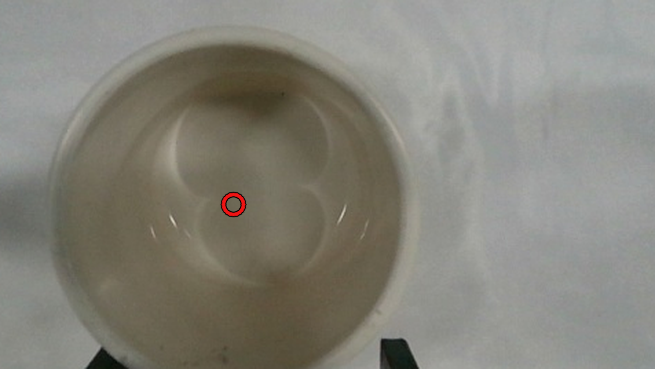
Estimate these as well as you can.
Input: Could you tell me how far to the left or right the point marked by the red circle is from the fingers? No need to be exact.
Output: 1 cm to the left.
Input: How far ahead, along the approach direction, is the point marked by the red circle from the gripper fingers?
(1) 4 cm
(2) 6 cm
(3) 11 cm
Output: 1
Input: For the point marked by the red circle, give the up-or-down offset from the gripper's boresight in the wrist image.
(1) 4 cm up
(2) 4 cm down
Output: 1
